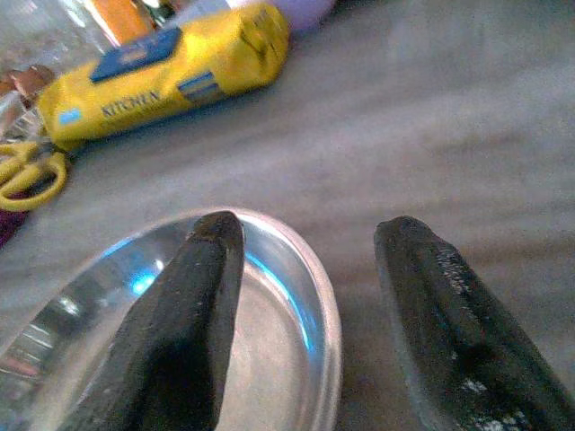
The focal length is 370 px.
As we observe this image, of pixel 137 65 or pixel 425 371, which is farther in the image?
pixel 137 65

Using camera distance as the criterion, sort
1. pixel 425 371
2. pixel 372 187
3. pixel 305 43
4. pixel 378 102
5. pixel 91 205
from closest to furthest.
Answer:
pixel 425 371 → pixel 372 187 → pixel 378 102 → pixel 91 205 → pixel 305 43

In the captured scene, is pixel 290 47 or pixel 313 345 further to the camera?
pixel 290 47

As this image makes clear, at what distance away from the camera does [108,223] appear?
261 millimetres

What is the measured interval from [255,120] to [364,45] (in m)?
0.12

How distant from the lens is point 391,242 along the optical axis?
0.09 m

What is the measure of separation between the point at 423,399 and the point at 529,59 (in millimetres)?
234

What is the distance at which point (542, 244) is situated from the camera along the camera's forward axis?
0.442 ft

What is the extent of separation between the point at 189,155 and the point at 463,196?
0.669ft

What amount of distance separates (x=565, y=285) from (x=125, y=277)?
198 millimetres

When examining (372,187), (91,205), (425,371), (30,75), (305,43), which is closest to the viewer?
(425,371)

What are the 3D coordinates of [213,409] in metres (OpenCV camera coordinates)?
(-0.013, 0.037, 0.066)

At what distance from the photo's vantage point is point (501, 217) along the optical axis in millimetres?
149

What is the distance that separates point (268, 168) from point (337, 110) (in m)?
0.07

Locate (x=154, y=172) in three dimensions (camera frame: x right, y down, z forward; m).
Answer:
(-0.104, -0.030, 0.289)

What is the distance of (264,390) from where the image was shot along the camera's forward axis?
0.13 metres

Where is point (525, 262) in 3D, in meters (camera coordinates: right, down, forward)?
(0.088, 0.019, 0.132)

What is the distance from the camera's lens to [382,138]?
216 millimetres

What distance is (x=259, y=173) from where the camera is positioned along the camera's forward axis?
23.6cm

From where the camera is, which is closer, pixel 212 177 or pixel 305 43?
pixel 212 177

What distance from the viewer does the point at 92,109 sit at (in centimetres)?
32.6

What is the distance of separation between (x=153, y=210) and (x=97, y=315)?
80 millimetres

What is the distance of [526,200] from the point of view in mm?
151
